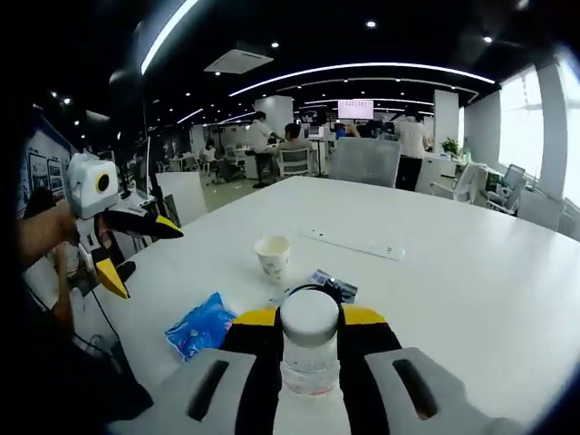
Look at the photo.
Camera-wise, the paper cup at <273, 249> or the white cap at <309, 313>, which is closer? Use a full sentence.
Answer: Comparing the paper cup at <273, 249> with the white cap at <309, 313>, the nearer to the camera is the white cap.
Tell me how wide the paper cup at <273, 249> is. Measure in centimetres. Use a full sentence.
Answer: The estimated width of the paper cup at <273, 249> is 6 centimetres.
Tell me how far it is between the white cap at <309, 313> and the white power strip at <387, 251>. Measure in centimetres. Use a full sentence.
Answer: The estimated distance from the white power strip at <387, 251> to the white cap at <309, 313> is 43 centimetres.
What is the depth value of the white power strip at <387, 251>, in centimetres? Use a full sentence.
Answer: From the lens, the white power strip at <387, 251> is about 47 centimetres away.
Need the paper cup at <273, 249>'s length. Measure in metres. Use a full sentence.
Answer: Measured end to end, the paper cup at <273, 249> is approximately 0.10 metres.
